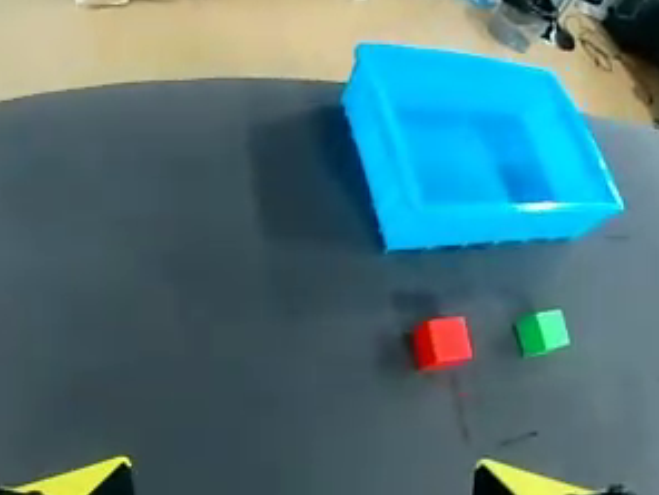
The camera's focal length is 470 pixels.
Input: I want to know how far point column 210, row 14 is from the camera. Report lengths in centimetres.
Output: 151.4 centimetres
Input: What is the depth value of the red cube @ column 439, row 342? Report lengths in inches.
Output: 12.1 inches
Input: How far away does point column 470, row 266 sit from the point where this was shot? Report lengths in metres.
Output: 0.377 metres
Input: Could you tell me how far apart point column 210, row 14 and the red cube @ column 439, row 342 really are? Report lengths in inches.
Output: 62.7 inches
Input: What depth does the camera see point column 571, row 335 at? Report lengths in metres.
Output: 0.374 metres
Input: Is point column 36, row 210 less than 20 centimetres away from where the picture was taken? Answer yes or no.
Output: No
